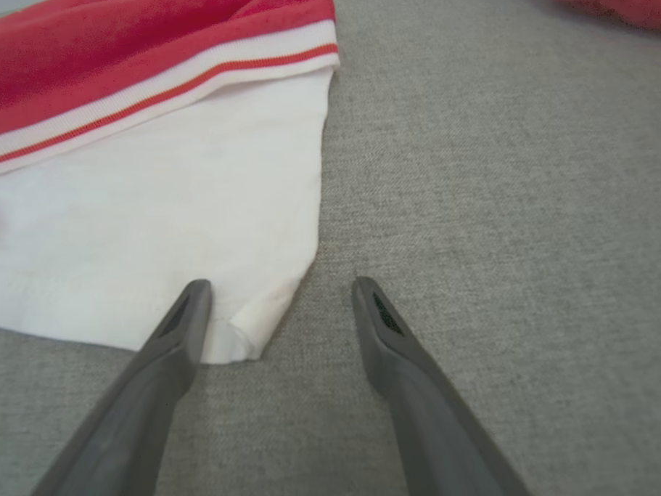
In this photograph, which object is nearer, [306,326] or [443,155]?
[306,326]

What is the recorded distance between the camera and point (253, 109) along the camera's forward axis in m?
0.134

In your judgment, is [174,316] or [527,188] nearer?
[174,316]

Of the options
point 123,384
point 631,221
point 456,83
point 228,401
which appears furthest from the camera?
point 456,83

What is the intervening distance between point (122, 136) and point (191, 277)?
2.69 inches

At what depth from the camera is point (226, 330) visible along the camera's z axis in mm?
95

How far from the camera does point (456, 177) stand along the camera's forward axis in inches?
4.91

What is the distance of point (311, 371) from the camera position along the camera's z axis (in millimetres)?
92

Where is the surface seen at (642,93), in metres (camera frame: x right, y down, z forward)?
(0.126, -0.062, 0.152)

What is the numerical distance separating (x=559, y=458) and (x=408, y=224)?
69mm

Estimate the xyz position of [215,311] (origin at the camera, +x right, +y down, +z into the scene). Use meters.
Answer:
(-0.032, 0.018, 0.096)

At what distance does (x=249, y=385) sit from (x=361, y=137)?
0.308 feet

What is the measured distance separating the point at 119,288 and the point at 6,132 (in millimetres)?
80

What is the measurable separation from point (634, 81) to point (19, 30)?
241 mm

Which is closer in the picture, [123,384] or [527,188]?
[123,384]

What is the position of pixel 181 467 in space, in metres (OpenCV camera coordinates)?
(-0.036, 0.053, 0.081)

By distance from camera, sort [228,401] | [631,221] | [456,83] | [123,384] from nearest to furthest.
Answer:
[123,384]
[228,401]
[631,221]
[456,83]

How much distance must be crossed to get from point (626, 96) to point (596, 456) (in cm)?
13.8

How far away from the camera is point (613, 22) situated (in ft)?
0.615

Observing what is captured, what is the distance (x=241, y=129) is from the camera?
12.9 cm

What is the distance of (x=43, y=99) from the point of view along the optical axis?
0.397 feet

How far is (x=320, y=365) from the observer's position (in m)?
0.093

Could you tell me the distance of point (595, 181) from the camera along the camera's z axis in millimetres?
124
